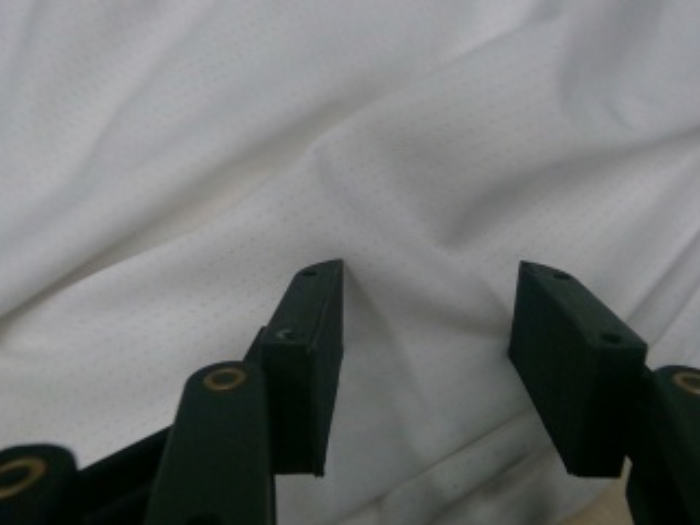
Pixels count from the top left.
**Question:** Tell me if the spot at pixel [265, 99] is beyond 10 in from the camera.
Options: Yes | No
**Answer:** No

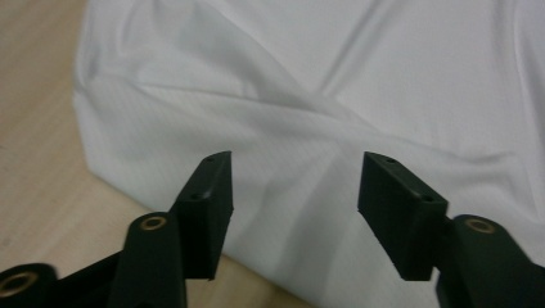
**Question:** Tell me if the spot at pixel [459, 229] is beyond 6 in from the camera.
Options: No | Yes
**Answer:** No

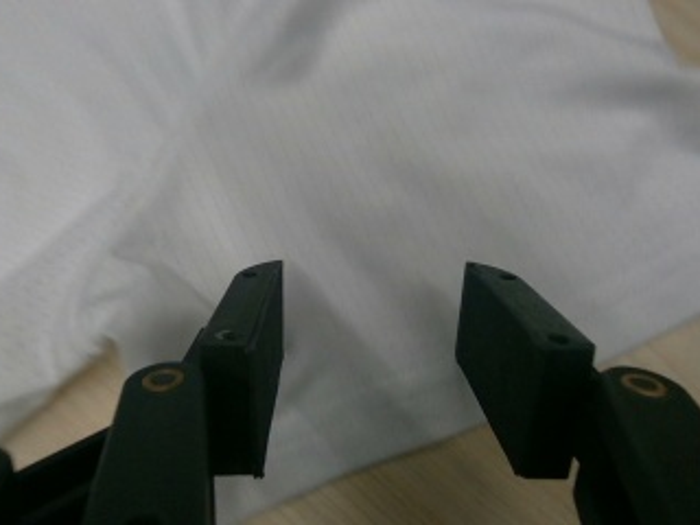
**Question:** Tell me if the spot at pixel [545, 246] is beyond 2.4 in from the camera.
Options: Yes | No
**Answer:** Yes

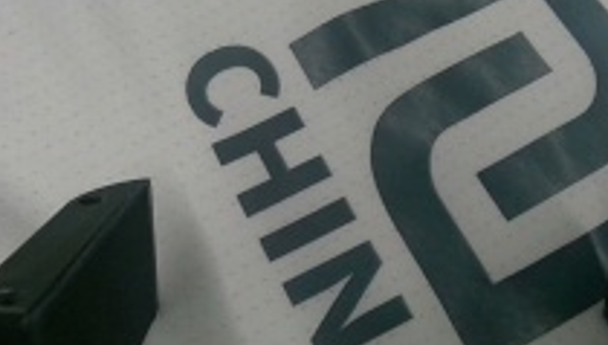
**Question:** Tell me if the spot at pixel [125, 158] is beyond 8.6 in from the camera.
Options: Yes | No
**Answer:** No

